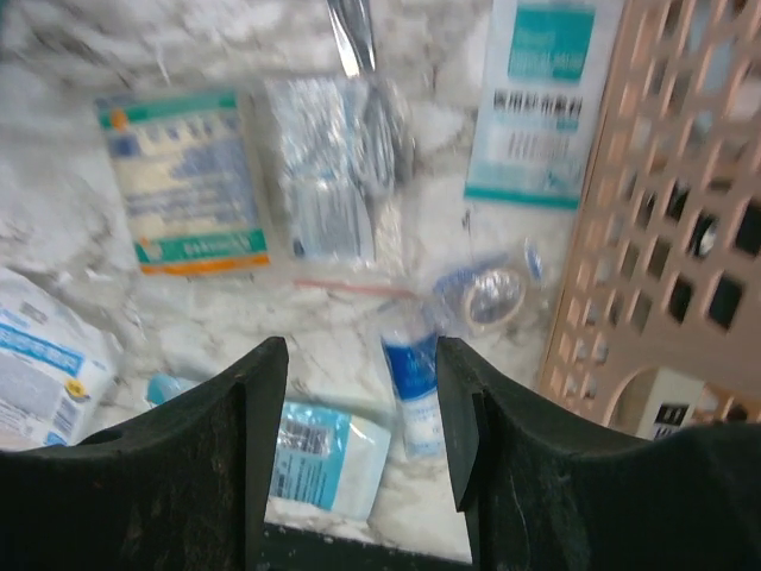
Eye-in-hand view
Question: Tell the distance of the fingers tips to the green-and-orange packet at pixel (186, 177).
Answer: 0.149 metres, roughly.

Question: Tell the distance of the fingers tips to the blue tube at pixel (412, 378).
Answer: 0.112 metres, roughly.

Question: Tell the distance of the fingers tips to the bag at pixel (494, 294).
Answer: 0.125 metres, roughly.

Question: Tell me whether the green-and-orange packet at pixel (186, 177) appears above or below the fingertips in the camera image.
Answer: The green-and-orange packet at pixel (186, 177) appears above the fingertips in the camera image.

